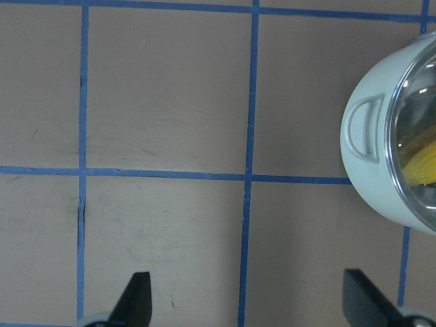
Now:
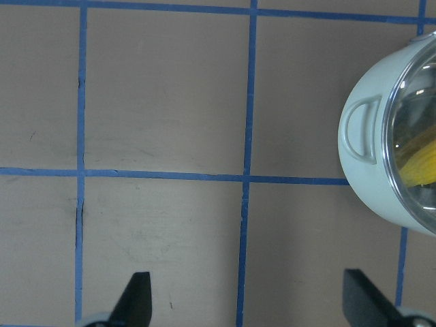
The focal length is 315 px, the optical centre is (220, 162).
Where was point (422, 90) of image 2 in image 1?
[425, 89]
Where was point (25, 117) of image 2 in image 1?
[27, 116]
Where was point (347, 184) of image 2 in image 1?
[349, 183]
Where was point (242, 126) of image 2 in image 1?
[244, 125]
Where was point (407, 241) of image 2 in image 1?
[410, 241]
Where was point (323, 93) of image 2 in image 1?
[325, 92]
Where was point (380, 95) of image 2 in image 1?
[383, 94]
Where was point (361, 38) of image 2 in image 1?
[364, 37]
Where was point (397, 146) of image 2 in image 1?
[400, 145]
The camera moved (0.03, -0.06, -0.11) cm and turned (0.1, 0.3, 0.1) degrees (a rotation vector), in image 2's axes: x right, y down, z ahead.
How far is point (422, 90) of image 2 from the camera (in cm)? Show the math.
Match in image 1: (425, 89)
Lens distortion: small
Without the rotation = (425, 89) rotated by (-0.1, -0.3, -0.1) degrees = (422, 89)
Parallax in y = 89 - 90 = -1 px, too small to triangulate
Depth by eye ≈ 41.1 cm
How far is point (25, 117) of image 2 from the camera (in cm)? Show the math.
Match in image 1: (27, 116)
Lens distortion: small
Without the rotation = (27, 116) rotated by (-0.1, -0.3, -0.1) degrees = (25, 117)
Parallax in x = 25 - 25 = 0 px, too small to triangulate
Depth by eye ≈ 44.8 cm
